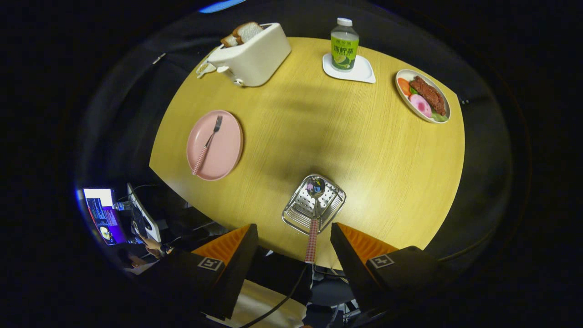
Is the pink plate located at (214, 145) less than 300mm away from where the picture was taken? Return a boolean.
False

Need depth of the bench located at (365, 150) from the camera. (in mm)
About 296mm

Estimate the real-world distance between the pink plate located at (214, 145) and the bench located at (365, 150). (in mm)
About 383mm

